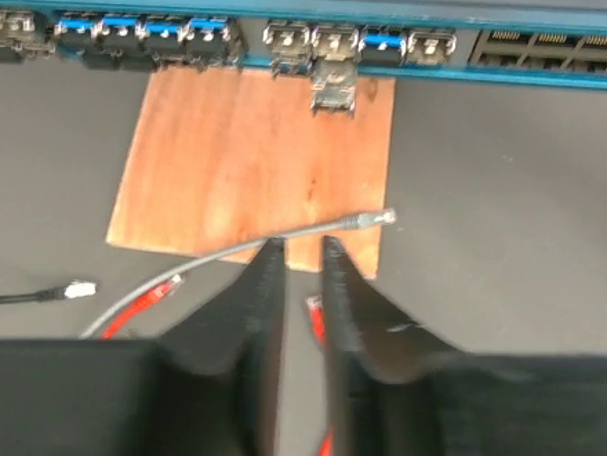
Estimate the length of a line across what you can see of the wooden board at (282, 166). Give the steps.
Actual size ≈ 22.2 cm
Endpoints: (129, 156), (385, 174)
Size in the image = √((385 - 129)² + (174 - 156)²) = 257 px
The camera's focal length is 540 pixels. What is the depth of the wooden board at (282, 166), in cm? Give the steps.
Depth = focal length · actual size / size in the image = 540 · 22.2 / 257 = 46.6 cm
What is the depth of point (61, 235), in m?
0.461
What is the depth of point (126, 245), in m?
0.448
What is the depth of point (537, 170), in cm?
44.5
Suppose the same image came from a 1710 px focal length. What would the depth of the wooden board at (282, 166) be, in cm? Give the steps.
Depth = focal length · actual size / size in the image = 1710 · 22.2 / 257 = 147.7 cm
